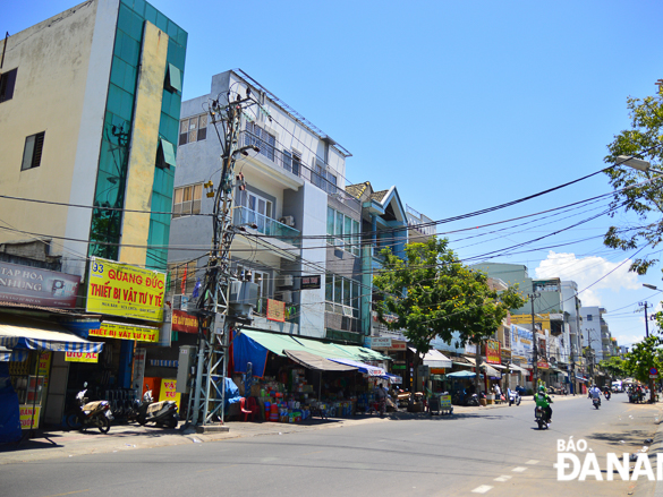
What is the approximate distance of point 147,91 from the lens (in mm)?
18940

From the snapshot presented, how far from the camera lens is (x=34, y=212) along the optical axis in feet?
58.7

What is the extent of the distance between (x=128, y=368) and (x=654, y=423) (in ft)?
73.1

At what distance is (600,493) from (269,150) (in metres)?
19.7

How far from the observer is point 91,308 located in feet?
50.7

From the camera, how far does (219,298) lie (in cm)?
1741

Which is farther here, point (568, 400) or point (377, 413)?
point (568, 400)

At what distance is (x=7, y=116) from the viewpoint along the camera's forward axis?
2007 centimetres

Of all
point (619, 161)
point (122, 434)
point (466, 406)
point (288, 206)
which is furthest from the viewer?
point (466, 406)

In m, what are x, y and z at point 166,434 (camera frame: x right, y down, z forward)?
(-4.59, 5.16, 14.59)

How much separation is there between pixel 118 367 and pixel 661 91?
767 inches

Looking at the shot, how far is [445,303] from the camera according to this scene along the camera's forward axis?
26.1 m

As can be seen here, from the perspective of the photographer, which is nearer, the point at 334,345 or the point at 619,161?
the point at 619,161

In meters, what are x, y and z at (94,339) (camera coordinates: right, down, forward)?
(-7.44, 2.85, 16.59)

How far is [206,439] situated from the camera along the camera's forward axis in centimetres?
1403

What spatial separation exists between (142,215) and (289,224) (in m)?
8.21

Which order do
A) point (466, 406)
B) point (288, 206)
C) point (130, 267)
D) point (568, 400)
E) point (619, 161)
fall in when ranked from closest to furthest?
point (619, 161) → point (130, 267) → point (288, 206) → point (466, 406) → point (568, 400)

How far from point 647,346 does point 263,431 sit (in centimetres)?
4723

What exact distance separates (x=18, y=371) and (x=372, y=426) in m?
12.0

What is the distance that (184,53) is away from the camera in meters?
21.0

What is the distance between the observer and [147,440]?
13.3 meters

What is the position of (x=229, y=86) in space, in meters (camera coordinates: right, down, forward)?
(-4.43, -7.05, 22.80)

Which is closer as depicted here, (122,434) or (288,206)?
(122,434)
